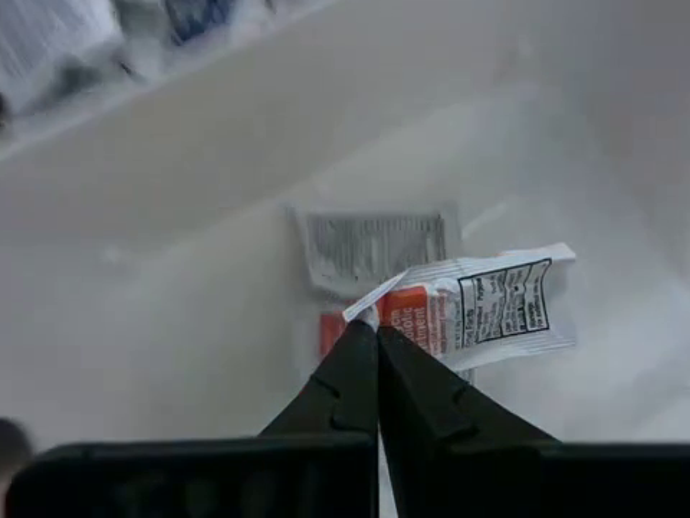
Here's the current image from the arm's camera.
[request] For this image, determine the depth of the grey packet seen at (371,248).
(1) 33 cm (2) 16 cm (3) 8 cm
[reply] (2)
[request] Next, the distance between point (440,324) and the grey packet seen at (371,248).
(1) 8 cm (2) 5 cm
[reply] (2)
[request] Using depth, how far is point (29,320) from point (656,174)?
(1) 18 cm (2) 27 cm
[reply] (1)
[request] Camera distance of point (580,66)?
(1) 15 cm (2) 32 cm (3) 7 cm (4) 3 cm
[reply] (1)
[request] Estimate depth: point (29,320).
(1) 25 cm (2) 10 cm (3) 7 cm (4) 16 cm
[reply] (2)
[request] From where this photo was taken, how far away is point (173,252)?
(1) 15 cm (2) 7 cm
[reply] (1)
